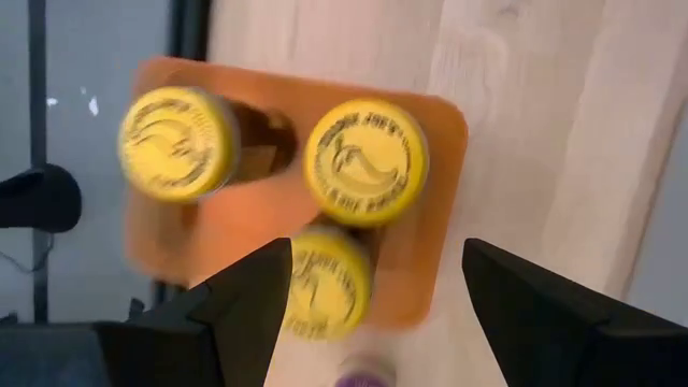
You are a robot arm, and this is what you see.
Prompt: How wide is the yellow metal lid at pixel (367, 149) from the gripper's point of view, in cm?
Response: 4.5

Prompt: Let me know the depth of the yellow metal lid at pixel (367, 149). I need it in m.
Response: 0.128

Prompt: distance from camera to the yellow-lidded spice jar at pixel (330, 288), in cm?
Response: 13.8

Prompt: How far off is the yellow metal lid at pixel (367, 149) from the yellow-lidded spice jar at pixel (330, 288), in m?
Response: 0.056

